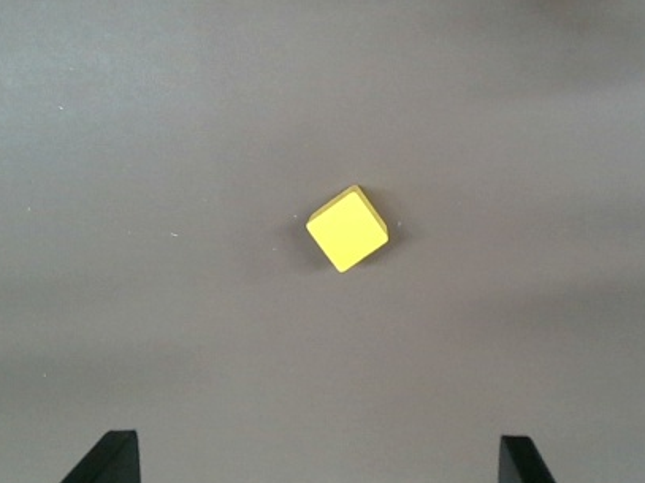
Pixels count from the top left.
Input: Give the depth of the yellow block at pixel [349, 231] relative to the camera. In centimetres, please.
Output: Somewhere near 48.8 cm.
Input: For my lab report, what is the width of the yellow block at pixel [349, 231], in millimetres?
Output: Roughly 53 mm.
